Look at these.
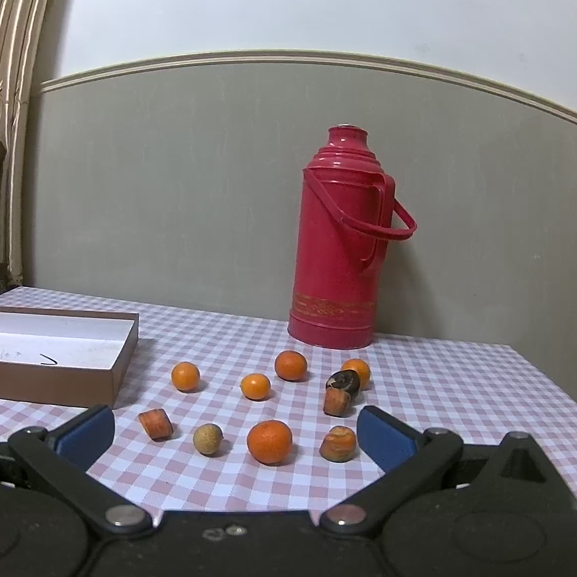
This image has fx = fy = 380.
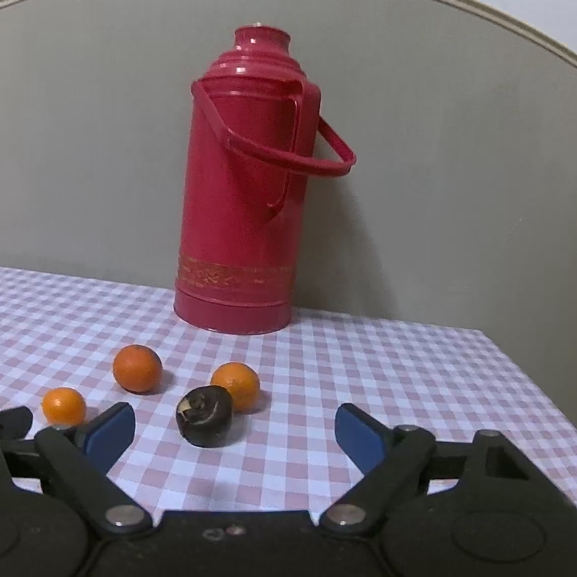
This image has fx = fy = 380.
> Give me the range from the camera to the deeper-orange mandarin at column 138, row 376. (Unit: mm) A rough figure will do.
290 millimetres
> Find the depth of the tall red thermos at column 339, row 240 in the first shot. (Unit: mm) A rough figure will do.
554 millimetres
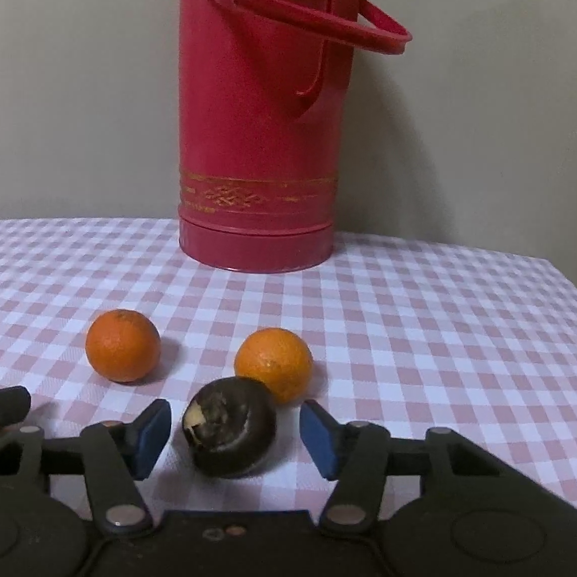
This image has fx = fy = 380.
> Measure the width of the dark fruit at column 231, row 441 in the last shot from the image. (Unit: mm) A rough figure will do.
38 millimetres
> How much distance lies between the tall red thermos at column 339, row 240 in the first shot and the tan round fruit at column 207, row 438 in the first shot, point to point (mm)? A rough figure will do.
380 millimetres
